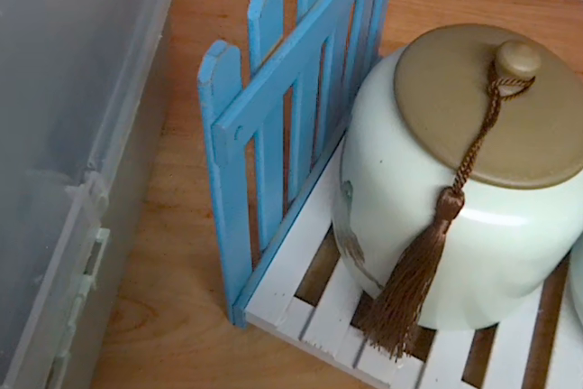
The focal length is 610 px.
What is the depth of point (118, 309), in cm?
32.4
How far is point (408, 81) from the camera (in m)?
0.272
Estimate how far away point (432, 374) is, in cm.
31.3
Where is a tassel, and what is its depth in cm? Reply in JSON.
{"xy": [390, 325], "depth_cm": 29.6}
